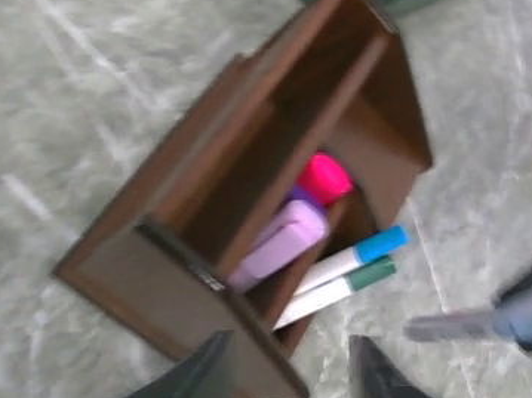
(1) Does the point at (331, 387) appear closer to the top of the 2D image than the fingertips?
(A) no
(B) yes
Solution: A
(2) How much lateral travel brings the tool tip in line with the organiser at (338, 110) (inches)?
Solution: 0.6 in right
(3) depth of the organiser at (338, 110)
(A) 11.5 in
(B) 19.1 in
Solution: A
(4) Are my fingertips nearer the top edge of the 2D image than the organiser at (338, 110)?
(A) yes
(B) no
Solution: B
